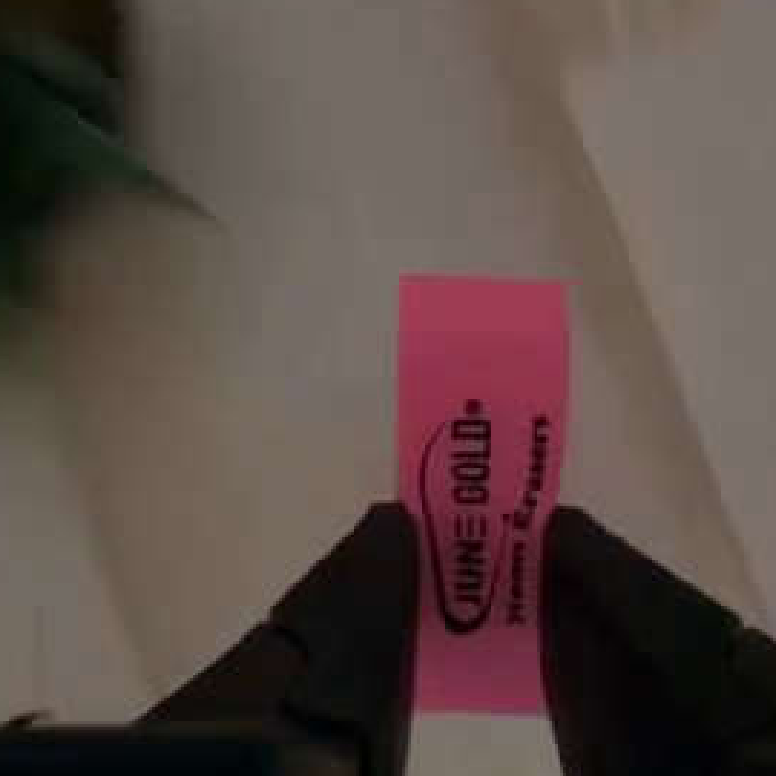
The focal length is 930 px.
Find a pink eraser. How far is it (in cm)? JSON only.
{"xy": [484, 492], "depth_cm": 10.5}
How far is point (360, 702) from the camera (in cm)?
6.3
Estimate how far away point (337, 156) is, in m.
0.220
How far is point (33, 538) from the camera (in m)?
0.217
